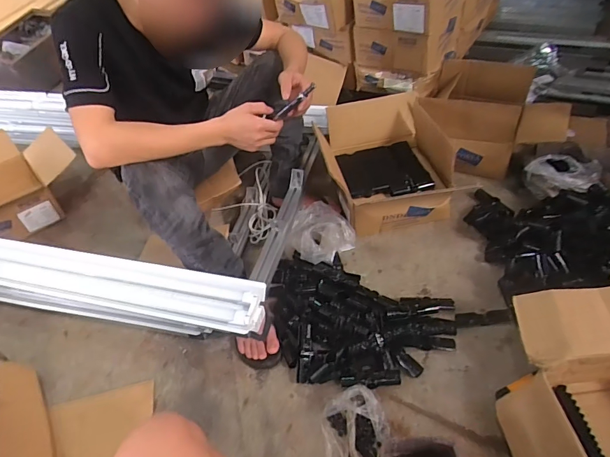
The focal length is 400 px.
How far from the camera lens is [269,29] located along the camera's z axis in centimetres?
112.1

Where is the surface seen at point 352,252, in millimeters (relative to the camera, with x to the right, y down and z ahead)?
(139, 71, 1190)

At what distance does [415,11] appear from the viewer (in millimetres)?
1349

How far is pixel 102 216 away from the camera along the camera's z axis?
1.38 m

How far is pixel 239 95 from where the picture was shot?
3.871ft

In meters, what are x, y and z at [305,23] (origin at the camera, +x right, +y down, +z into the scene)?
(0.003, -0.787, 1.552)

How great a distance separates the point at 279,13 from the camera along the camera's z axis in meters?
1.59

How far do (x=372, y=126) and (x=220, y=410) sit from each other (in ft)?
3.39

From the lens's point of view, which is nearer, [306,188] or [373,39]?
[306,188]

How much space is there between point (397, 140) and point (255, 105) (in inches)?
27.96

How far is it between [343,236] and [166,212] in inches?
20.71

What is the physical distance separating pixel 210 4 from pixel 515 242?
1.00 m

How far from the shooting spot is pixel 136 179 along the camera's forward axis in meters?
0.82

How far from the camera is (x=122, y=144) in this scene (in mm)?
799

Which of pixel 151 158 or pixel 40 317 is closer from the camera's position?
pixel 151 158

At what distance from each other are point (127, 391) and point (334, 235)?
2.047ft

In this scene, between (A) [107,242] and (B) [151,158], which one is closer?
(B) [151,158]

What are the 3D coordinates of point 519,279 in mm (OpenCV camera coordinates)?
(544, 128, 1022)

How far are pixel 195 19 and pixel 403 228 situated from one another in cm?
80.9

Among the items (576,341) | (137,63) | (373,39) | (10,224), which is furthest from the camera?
(373,39)

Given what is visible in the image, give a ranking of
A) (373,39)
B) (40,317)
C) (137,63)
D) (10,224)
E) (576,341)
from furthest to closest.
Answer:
(373,39) > (10,224) > (40,317) > (137,63) > (576,341)

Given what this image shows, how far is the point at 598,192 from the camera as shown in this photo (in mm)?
1238

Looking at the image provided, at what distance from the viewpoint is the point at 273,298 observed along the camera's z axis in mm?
1070
